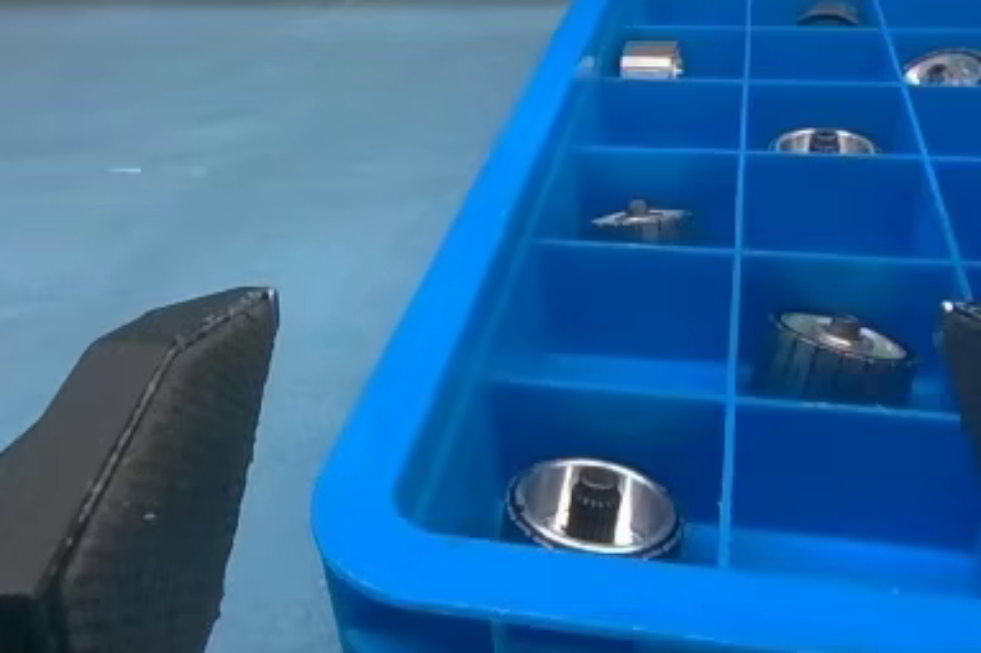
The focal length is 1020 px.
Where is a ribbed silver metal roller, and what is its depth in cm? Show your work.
Location: (831, 357)
Opposite edges: (771, 353), (914, 364)
Apparent span = sqrt((914 - 771)**2 + (364 - 353)**2) = 143 px
Actual span ~ 3.1 cm
Depth = focal length * actual span / apparent span = 1020 * 3.1 / 143 = 22.1 cm
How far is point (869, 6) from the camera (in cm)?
41.9
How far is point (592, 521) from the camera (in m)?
0.186
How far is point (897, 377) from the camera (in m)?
0.223
